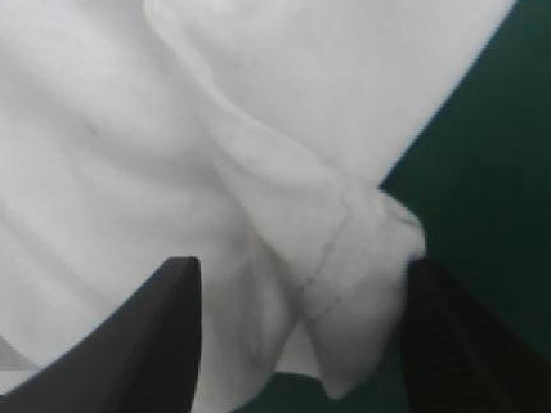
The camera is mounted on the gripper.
the surface at 506,44 depth - 10 centimeters
the surface at 25,292 depth from viewpoint - 18 centimeters
additional distance the surface at 21,230 beyond the surface at 149,155 - 3 centimeters
the surface at 16,143/the surface at 277,171 farther from lens - the surface at 16,143
the surface at 88,155 z-depth - 15 centimeters
3D dist the surface at 16,143 to the surface at 149,155 - 4 centimeters
